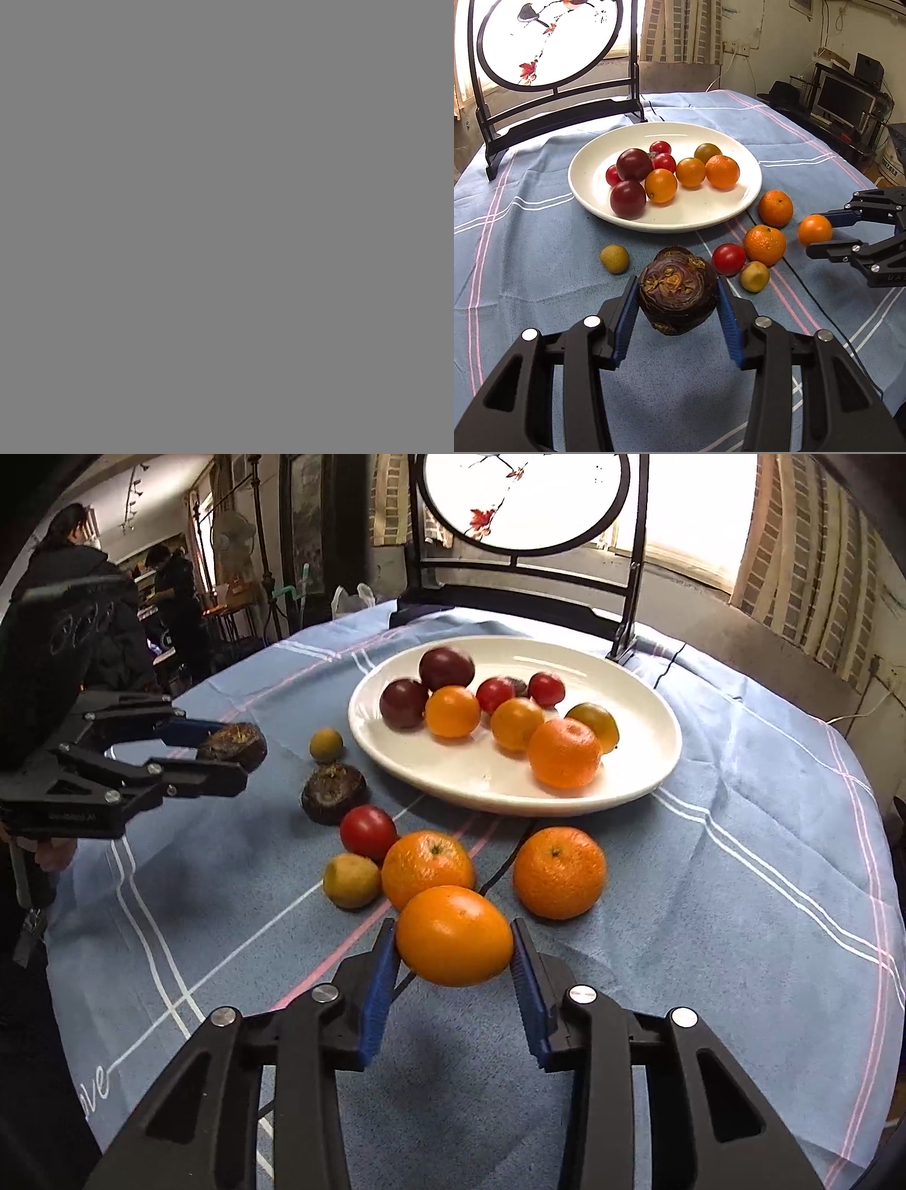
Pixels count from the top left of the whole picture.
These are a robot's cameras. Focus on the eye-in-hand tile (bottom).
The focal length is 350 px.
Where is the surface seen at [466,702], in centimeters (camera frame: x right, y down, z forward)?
(0.9, -8.1, 22.8)

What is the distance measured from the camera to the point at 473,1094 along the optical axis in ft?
0.347

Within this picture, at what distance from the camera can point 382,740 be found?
0.245 m

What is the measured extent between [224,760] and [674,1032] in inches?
7.94

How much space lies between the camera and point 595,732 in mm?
214

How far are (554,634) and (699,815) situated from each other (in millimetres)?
370

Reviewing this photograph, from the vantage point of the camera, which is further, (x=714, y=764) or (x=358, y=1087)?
(x=714, y=764)

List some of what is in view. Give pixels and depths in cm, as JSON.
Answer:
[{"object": "red tomato", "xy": [369, 831], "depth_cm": 17.4}, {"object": "small yellow-green fruit", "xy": [351, 879], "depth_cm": 15.5}]

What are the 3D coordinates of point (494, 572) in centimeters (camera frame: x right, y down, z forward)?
(14.8, -93.2, 105.6)

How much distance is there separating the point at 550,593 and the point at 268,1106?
1.328m

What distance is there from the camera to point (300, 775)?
240 millimetres

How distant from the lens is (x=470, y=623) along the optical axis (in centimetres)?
46.9

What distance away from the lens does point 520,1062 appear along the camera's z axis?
0.114 metres

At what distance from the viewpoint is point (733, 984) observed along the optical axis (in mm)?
124

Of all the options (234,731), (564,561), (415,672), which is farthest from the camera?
(564,561)

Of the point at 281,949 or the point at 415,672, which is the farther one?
the point at 415,672

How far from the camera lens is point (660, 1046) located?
0.189 ft

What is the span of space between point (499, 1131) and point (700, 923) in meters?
0.146
